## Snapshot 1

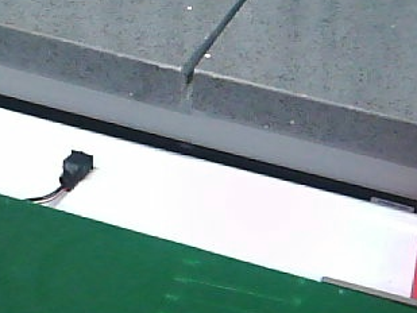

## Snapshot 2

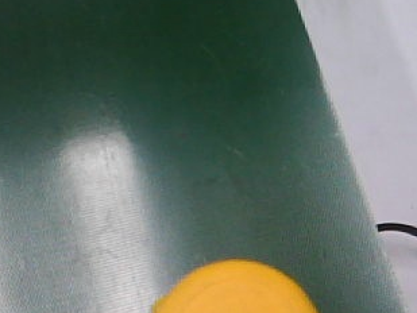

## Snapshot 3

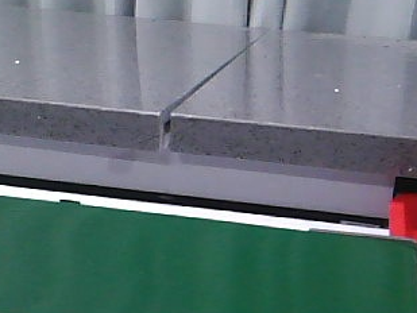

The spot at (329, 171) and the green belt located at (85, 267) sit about twelve inches from each other.
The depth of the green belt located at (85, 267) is sixteen inches.
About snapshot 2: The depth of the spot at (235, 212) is nine inches.
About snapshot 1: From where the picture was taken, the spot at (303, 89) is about twenty-two inches away.
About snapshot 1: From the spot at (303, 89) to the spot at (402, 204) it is six inches.
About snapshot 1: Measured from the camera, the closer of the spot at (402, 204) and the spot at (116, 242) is the spot at (116, 242).
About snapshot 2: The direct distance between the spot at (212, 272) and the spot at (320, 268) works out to three inches.
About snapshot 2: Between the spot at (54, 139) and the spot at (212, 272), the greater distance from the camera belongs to the spot at (54, 139).
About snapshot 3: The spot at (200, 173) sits twenty-six inches from the camera.
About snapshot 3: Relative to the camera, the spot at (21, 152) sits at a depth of twenty-eight inches.
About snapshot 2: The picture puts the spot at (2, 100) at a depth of nine inches.
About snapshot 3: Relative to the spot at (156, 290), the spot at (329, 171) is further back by ten inches.
